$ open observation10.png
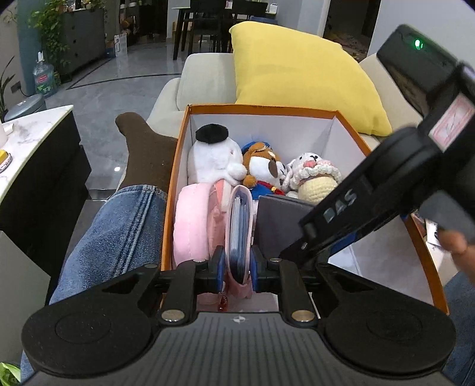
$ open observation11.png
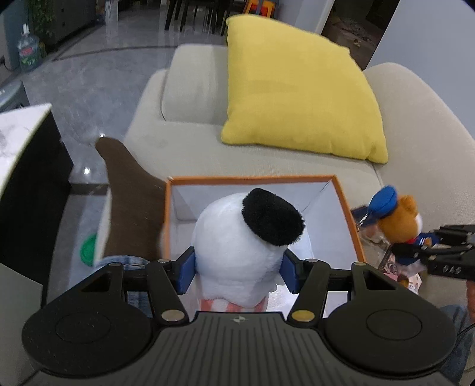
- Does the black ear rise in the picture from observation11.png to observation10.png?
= yes
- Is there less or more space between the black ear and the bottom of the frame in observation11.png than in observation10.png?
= less
